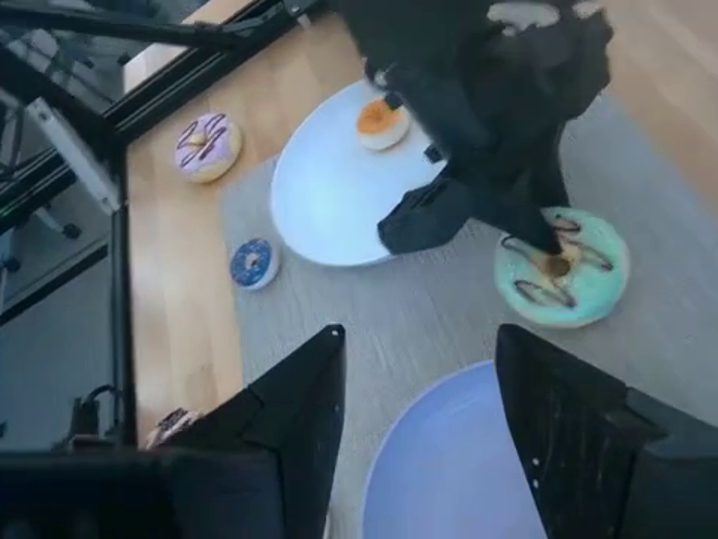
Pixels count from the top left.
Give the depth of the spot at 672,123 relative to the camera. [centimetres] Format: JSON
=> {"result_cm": 34}
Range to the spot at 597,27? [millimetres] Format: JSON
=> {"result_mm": 232}
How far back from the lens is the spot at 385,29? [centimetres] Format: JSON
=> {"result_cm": 19}
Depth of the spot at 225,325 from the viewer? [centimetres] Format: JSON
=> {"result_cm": 46}
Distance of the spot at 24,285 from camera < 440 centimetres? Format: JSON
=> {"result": true}
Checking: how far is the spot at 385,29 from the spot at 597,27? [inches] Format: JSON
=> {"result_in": 5}
